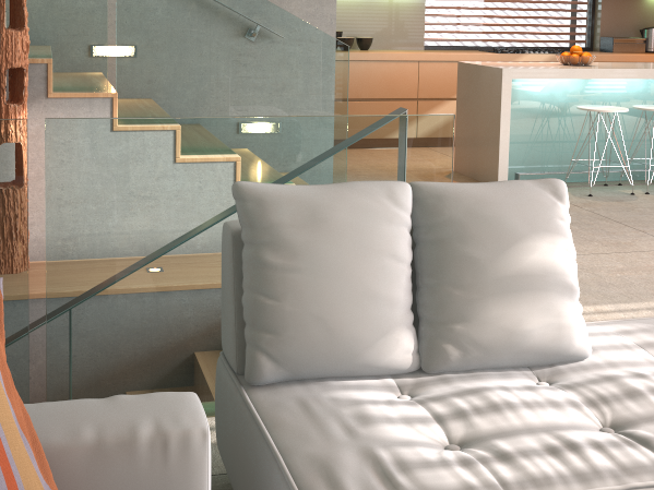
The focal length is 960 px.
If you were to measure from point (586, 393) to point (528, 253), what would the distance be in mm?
379

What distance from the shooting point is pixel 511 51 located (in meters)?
9.40

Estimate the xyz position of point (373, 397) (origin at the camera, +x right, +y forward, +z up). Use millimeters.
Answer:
(113, 2421, -364)

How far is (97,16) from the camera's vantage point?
4.83 meters

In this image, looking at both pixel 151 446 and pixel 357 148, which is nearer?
pixel 151 446

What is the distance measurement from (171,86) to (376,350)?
9.55 feet

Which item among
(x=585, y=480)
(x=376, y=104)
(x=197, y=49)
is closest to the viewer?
(x=585, y=480)

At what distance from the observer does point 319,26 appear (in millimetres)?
6518

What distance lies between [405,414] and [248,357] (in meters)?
0.41

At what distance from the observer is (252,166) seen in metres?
3.07

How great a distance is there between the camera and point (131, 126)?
2.93 m

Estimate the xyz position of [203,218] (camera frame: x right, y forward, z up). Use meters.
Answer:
(-0.39, 3.07, 0.08)

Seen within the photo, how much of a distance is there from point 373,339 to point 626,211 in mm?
4494

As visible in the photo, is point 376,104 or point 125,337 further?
point 376,104

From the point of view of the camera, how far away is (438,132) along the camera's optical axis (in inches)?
127

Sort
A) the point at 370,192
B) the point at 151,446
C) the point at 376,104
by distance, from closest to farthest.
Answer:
the point at 151,446 → the point at 370,192 → the point at 376,104

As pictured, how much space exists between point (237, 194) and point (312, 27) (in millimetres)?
2911

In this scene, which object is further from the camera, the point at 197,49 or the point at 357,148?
the point at 197,49

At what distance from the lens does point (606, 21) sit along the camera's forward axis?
10071 mm

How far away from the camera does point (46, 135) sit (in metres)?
2.87

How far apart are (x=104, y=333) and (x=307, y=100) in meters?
2.50

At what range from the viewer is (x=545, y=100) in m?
7.32

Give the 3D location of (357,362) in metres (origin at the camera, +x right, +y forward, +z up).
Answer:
(0.08, 2.50, -0.29)
